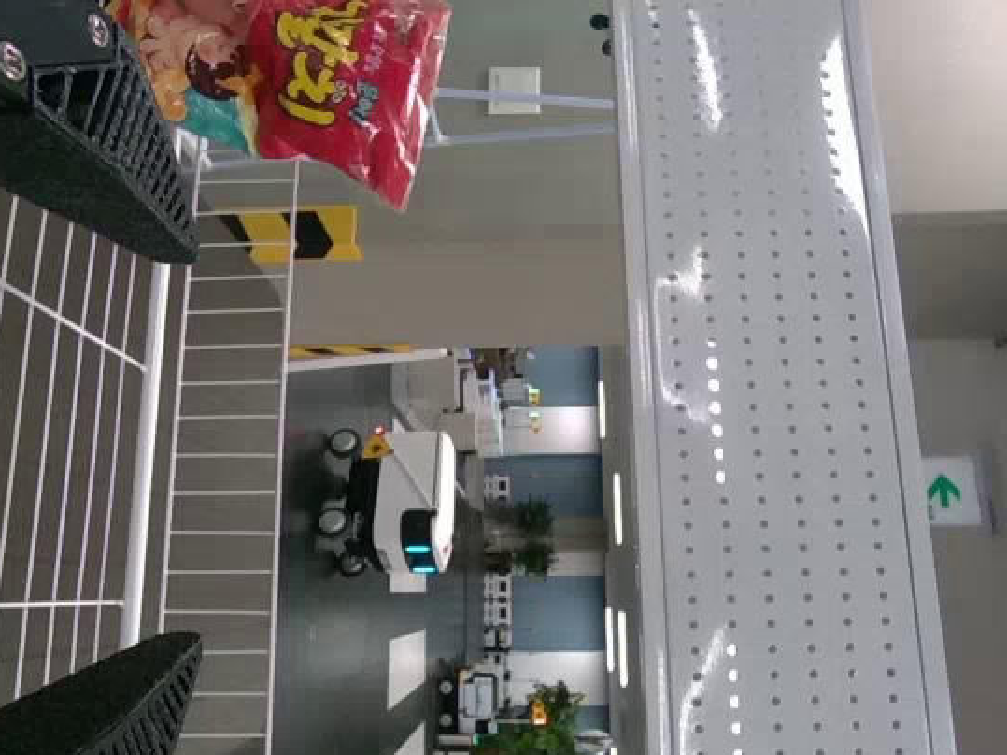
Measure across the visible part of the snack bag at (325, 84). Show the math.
True size ≈ 11.8 cm
Endpoints: (257, 70), (428, 106)
Size in pixels = √((428 − 257)² + (106 − 70)²) = 175 px
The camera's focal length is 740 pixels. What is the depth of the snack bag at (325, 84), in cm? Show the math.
Depth = focal length × true size / size in pixels = 740 × 11.8 / 175 = 49.9 cm
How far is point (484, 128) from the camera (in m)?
1.702
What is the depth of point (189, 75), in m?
0.479
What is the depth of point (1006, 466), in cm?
226.1
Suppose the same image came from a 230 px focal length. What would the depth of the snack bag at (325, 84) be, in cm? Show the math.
Depth = focal length × true size / size in pixels = 230 × 11.8 / 175 = 15.5 cm
